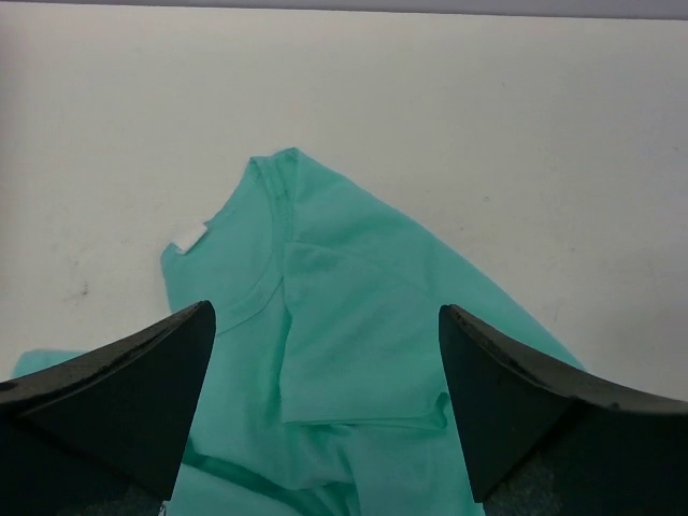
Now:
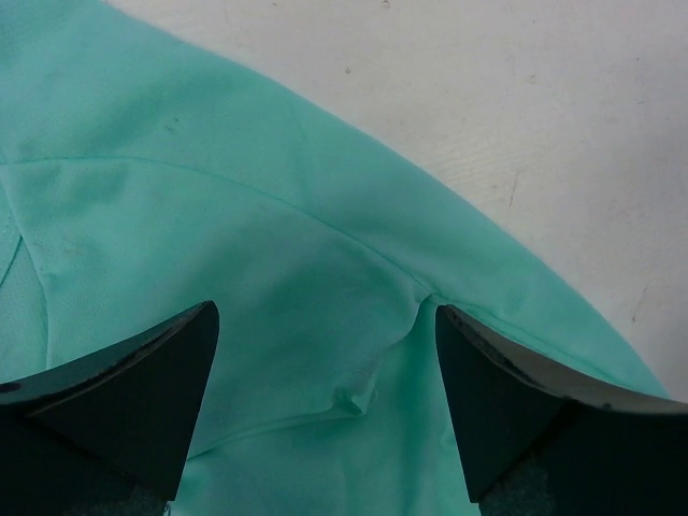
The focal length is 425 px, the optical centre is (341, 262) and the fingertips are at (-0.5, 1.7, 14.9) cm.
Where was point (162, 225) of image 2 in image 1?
[352, 287]
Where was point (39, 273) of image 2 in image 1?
[286, 298]
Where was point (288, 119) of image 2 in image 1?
[428, 247]
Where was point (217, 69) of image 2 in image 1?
[395, 216]
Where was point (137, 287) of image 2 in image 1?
[332, 317]
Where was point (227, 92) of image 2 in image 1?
[398, 228]
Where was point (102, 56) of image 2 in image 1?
[344, 201]
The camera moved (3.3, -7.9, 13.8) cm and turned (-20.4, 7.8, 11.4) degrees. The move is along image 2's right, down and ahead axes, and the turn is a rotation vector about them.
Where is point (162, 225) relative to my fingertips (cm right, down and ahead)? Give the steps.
Match in image 1: (352, 287)
Lens distortion: small
Without the rotation = (352, 287) rotated by (20.4, -7.8, -11.4) degrees = (282, 135)
Disparity in x = 282 - 162 = 120 px
Pixels from centre = 282 - 341 = -59 px
Depth = (focal length * move right - pixels from centre * move ahead) / disparity = (425 * 3.3 - (-59) * 13.8) / 120 = (1402.5 - (-814.2)) / 120 = 2216.7 / 120 = 18.5 cm
Right of the camera = (x - centre x) * depth / focal length = (162 - 341) * 18.5 / 425 = -7.8 cm
Down from the camera = (y - centre y) * depth / focal length = (225 - 262) * 18.5 / 425 = -1.6 cm
From the fingertips = (right, down, depth) - fingertips = (-7.8, -1.6, 18.5) - (-0.5, 1.7, 14.9) = (-7.3, -3.3, 3.6) cm
Between the fingers? no
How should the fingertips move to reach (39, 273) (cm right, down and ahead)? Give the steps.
Match in image 1: (286, 298)
Lens distortion: small
Without the rotation = (286, 298) rotated by (20.4, -7.8, -11.4) degrees = (216, 160)
Disparity in x = 216 - 39 = 177 px
Pixels from centre = 216 - 341 = -125 px
Depth = (focal length * move right - pixels from centre * move ahead) / disparity = (425 * 3.3 - (-125) * 13.8) / 177 = (1402.5 - (-1725)) / 177 = 3127.5 / 177 = 17.7 cm
Right of the camera ≈ -12.8 cm
Down from the camera ≈ 0.5 cm
From the fingertips = (right, down, depth) - fingertips = (-12.8, 0.5, 17.7) - (-0.5, 1.7, 14.9) = (-12.3, -1.2, 2.8) cm
Between the fingers? no
